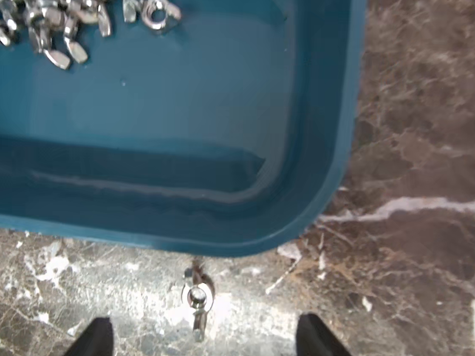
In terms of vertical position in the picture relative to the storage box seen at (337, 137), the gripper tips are further down.
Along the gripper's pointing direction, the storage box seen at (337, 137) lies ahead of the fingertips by 4.3 cm.
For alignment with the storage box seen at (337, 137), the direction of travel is right.
